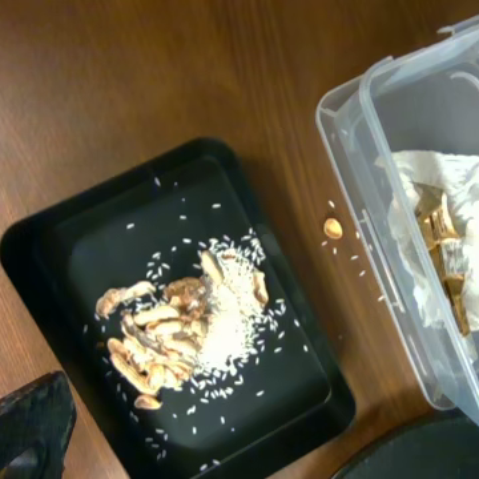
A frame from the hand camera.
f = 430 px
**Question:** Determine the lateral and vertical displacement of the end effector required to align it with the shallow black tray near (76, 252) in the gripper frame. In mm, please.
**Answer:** Left by 172 mm, down by 91 mm

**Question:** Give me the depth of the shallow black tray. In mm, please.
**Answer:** Around 352 mm

